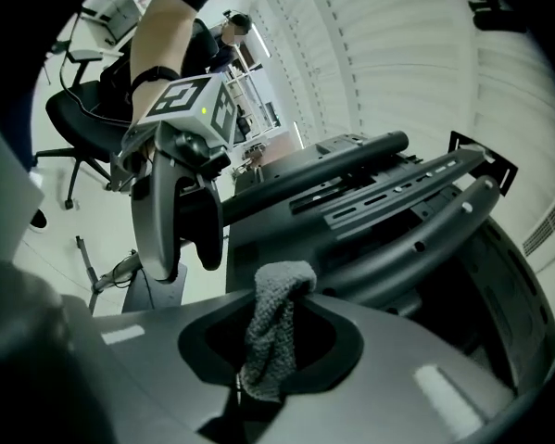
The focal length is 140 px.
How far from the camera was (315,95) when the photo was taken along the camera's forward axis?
2.703m

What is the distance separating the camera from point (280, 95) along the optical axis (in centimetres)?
378.1

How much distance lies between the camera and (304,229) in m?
0.286

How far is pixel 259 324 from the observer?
0.078 metres

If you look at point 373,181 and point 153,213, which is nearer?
point 153,213

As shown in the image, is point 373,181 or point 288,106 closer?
point 373,181

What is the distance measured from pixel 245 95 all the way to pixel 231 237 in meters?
5.517

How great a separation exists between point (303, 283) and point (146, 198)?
0.417ft

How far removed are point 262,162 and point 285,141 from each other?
1345 millimetres

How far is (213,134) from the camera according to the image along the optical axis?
11.4cm

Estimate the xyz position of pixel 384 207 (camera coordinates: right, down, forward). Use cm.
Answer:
(16.4, -2.2, 18.3)

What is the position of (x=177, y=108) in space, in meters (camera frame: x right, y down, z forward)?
(-0.079, -0.089, 0.077)

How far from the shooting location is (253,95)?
3.825 m

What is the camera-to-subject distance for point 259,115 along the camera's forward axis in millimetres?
4282

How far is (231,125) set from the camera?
14.4 cm

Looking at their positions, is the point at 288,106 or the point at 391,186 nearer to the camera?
the point at 391,186

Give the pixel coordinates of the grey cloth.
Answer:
[274, 329]

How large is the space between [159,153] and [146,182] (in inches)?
0.95
